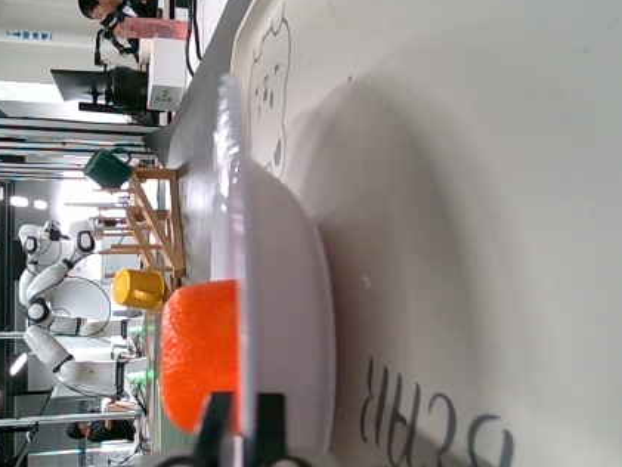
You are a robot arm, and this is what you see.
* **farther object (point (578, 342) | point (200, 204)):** Point (200, 204)
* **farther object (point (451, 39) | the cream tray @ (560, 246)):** Point (451, 39)
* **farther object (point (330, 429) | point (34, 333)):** Point (34, 333)
